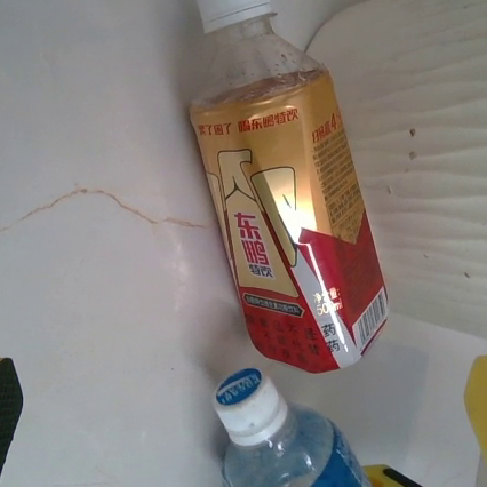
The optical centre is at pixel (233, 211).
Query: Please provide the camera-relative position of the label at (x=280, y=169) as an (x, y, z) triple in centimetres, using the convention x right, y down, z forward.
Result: 1.9, -1.7, 18.2
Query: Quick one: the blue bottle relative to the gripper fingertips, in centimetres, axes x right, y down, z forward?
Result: 2.2, 7.5, 11.5
